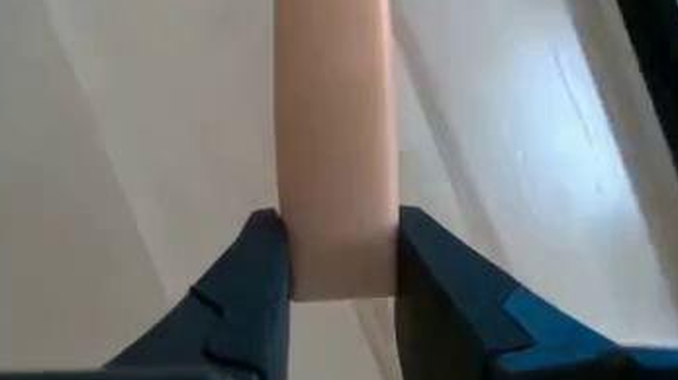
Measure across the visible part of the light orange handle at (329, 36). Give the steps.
Real size ≈ 1.6 cm
Edge pixels: (274, 39), (390, 33)
Size in pixels = √((390 − 274)² + (39 − 33)²) = 116 px
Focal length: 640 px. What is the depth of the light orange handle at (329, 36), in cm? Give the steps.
Distance = focal length × real size ÷ size in pixels = 640 × 1.6 ÷ 116 = 8.8 cm
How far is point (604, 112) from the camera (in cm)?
20.1
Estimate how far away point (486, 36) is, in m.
0.18
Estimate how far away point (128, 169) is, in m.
0.14
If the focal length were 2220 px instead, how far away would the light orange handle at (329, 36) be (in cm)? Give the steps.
Distance = focal length × real size ÷ size in pixels = 2220 × 1.6 ÷ 116 = 30.6 cm
